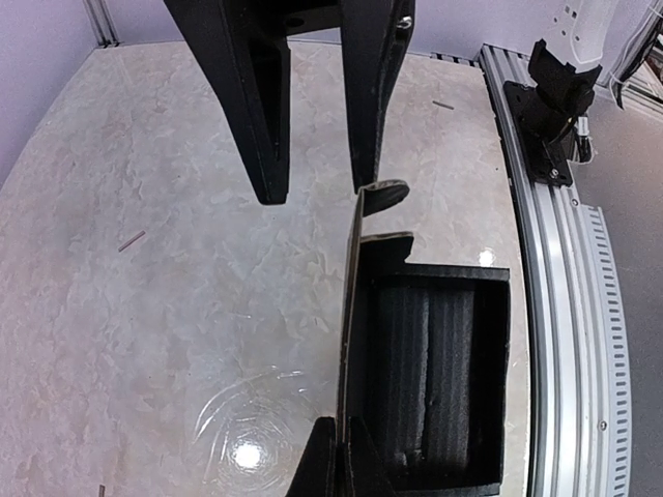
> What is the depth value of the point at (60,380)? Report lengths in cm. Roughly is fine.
around 28cm
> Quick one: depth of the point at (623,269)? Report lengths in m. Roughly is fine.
around 0.37m
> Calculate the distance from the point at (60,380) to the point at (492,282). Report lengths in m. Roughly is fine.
around 0.39m
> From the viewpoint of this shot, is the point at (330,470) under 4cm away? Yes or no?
no
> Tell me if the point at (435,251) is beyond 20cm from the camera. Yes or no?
yes
